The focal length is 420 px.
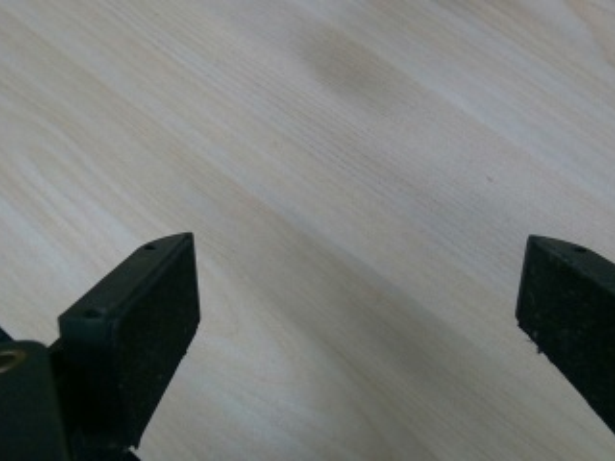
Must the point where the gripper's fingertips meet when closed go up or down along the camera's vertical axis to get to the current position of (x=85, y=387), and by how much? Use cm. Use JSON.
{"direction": "down", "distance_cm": 1.8}

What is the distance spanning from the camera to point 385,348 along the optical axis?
16.3cm

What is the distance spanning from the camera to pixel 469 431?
15.5cm

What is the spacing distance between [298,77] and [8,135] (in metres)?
0.139

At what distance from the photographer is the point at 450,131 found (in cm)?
17.2

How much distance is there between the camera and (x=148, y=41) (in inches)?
7.82

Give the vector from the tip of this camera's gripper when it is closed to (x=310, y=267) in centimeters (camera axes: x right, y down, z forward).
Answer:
(-1.2, 0.9, 5.9)

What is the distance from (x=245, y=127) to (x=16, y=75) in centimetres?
11.9

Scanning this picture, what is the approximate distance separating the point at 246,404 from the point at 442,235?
103 mm

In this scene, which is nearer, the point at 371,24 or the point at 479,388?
the point at 479,388

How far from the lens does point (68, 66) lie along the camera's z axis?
0.663 feet

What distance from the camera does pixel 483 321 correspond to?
160mm

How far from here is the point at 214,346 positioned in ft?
0.562

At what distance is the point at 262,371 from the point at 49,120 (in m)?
0.152

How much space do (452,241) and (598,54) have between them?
0.101 m

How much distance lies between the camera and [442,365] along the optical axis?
0.523ft

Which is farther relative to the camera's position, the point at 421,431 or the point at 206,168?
the point at 206,168

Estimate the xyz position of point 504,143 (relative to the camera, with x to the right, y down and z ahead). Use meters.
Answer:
(0.081, -0.036, 0.169)

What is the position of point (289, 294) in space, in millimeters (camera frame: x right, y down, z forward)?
(-7, 26, 171)

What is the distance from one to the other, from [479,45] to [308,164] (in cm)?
9.0

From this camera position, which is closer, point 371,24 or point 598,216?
point 598,216

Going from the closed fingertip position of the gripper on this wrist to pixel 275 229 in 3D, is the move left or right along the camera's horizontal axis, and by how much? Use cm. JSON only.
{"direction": "left", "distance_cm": 2.6}

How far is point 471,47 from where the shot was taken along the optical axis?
17.7cm

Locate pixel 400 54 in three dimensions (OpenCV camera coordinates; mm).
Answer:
(41, -77, 181)

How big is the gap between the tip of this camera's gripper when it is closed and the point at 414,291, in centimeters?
6.3
